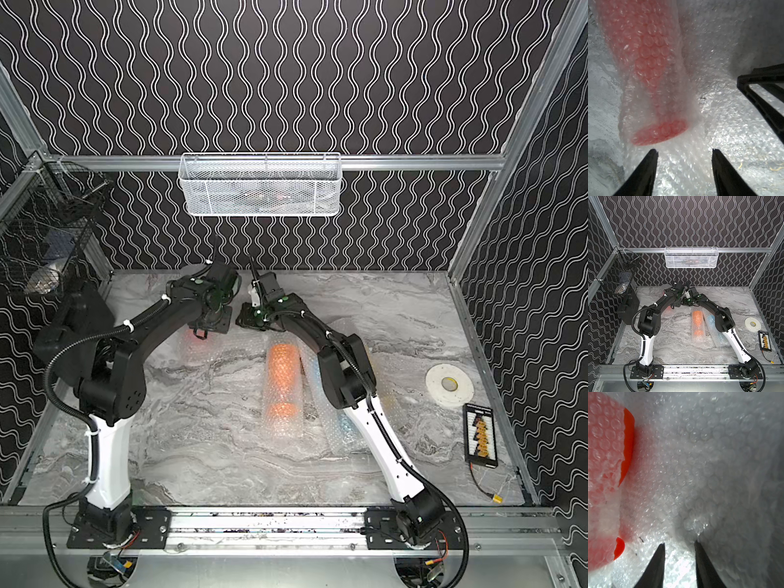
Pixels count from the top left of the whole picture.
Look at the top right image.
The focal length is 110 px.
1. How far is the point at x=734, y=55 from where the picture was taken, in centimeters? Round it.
Somewhere near 16 centimeters.
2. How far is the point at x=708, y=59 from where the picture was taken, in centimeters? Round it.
Somewhere near 16 centimeters.
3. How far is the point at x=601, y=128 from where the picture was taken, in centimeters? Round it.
Somewhere near 22 centimeters.
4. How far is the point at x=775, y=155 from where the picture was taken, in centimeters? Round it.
Somewhere near 16 centimeters.
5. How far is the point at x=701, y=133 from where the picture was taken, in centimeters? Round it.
Somewhere near 18 centimeters.
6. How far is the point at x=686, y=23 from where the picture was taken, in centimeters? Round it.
Somewhere near 16 centimeters.
